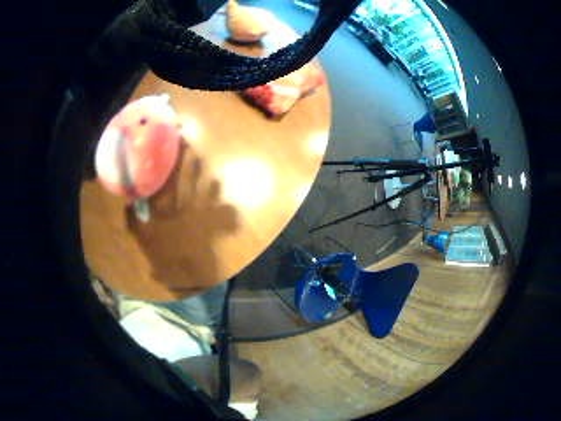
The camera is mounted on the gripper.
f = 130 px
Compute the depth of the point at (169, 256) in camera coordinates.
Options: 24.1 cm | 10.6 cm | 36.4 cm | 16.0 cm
16.0 cm

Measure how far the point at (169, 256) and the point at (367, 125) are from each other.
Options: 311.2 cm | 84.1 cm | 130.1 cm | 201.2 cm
201.2 cm

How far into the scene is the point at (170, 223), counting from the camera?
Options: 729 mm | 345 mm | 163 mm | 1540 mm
163 mm

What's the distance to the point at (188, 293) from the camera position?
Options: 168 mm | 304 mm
168 mm

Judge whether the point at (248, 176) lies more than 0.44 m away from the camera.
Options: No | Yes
No

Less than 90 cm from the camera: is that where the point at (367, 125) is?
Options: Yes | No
No

